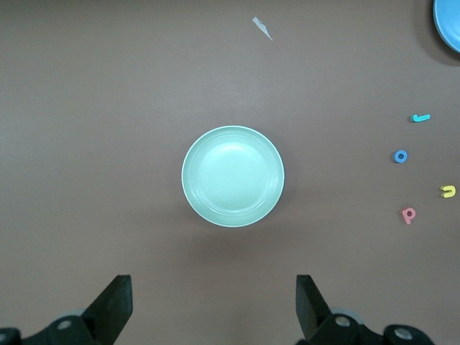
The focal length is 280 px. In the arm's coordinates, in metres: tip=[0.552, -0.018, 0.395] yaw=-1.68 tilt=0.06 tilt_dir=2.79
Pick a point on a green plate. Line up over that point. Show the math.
Green plate: at (232, 168)
Spot straight below the gripper: (230, 177)
Offset right in the image ≈ 0.005 m
Offset up in the image ≈ 0.018 m
Image right, in the arm's axes = (cos(yaw), sin(yaw)) = (cos(-1.68), sin(-1.68)) = (-0.109, -0.994)
Image up, in the arm's axes = (-sin(yaw), cos(yaw)) = (0.994, -0.109)
Move = offset right × image right + offset up × image up = 0.005 × (-0.109, -0.994) + 0.018 × (0.994, -0.109) = (0.017, -0.007) m
New position = tip + move = (0.552, -0.018) + (0.017, -0.007) = (0.569, -0.025) m
Distance to move = √(0.017² + (-0.007)²) = 0.018 m
Lined up to begin with (within 0.02 m)? 0.018 < 0.02, so yes
